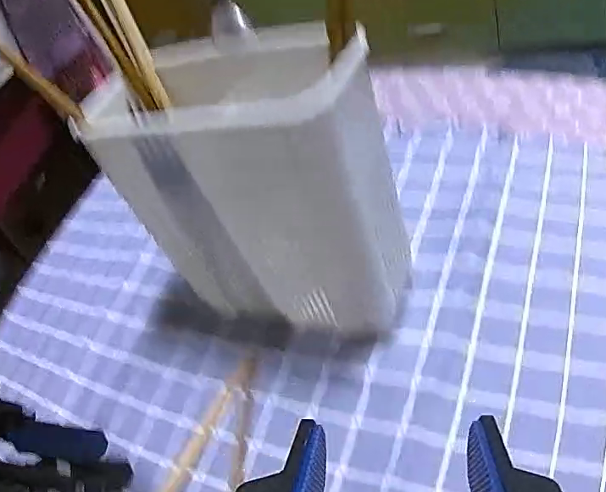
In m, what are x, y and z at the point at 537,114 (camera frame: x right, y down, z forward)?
(0.183, -0.110, 0.379)

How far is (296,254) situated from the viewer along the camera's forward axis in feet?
0.83

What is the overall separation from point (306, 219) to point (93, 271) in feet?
0.90

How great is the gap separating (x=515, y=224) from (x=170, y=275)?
0.814 ft

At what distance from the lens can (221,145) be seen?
0.20 metres

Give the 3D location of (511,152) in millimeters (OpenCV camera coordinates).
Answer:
(150, -72, 358)

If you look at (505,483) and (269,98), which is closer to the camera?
(505,483)

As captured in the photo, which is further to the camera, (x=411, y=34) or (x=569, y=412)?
(x=411, y=34)

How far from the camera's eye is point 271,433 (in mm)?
272

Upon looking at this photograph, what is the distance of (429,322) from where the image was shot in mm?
285

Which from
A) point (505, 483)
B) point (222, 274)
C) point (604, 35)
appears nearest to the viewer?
point (505, 483)

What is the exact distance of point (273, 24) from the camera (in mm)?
1738

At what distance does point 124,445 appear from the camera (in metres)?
0.30

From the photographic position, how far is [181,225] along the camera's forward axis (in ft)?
0.90

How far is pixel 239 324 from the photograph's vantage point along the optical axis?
1.087 ft

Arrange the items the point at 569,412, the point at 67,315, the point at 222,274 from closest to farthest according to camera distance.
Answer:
1. the point at 569,412
2. the point at 222,274
3. the point at 67,315

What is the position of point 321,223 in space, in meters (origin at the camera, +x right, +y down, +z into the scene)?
(0.008, -0.010, 0.223)

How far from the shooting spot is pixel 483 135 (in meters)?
0.38

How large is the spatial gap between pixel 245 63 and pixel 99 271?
256 mm

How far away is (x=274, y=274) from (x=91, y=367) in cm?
17.5

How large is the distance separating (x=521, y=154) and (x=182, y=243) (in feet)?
0.80

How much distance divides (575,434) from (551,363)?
4.2cm
